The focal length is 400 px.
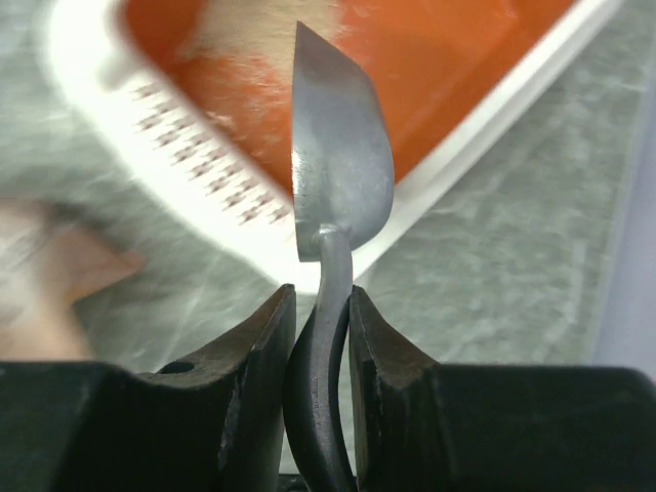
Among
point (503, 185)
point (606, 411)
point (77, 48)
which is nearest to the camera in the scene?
point (606, 411)

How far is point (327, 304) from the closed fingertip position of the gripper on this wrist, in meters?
0.021

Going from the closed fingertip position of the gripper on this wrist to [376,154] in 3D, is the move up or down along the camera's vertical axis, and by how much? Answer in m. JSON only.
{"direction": "up", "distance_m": 0.052}

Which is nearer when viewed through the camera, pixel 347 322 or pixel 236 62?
pixel 347 322

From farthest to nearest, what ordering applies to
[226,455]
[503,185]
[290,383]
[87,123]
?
[503,185], [87,123], [290,383], [226,455]

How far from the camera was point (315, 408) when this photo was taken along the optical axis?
0.352 ft

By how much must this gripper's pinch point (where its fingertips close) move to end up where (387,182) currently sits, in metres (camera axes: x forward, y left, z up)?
(0.006, -0.025, 0.042)

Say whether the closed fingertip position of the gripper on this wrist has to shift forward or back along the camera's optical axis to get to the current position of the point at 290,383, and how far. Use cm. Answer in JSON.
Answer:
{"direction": "back", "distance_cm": 3.5}

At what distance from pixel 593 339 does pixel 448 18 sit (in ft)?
1.330

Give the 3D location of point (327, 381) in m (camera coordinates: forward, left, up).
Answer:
(0.113, 0.002, -0.039)

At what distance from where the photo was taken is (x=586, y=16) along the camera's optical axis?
25.5cm

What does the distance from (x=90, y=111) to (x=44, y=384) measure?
0.997 feet

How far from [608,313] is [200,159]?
1.609 ft

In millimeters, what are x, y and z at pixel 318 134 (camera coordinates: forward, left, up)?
(145, 6, 39)

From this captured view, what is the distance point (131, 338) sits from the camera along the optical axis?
41.4cm

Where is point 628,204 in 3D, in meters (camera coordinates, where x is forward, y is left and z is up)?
(0.465, -0.342, 0.046)

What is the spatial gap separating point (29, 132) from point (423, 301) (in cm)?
42.8

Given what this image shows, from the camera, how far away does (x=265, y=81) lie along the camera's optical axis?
386 mm

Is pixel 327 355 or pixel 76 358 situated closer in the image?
pixel 327 355

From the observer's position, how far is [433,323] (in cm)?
45.4

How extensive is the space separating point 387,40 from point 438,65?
0.185ft

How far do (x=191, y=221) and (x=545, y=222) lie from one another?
0.379 m

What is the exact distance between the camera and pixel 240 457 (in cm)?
7.1

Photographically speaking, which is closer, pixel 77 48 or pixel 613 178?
pixel 77 48

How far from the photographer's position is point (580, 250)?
464 millimetres

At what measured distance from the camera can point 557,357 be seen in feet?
1.579

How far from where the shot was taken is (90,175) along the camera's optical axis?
15.23 inches
